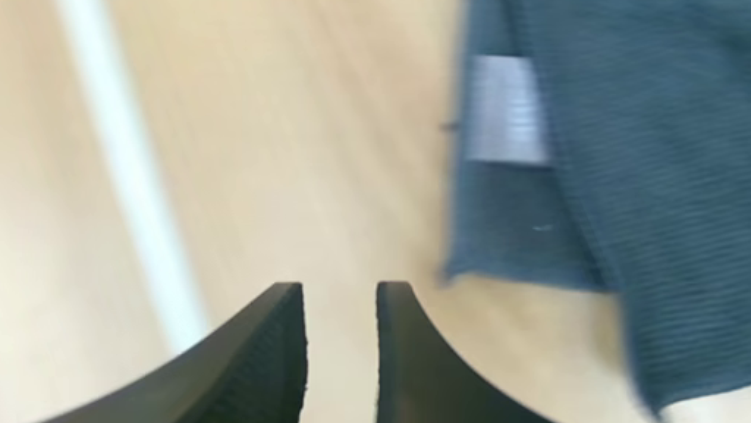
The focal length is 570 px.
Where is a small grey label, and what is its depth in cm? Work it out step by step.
Position in the image: (506, 125)
Edges: (508, 56), (508, 162)
Size in pixels = 162 − 56 = 106 px
Actual size ≈ 3.2 cm
Distance from the camera = focal length × actual size / size in pixels = 570 × 3.2 / 106 = 17.2 cm
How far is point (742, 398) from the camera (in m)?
0.16
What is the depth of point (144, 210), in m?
0.19
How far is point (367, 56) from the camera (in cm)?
18.6
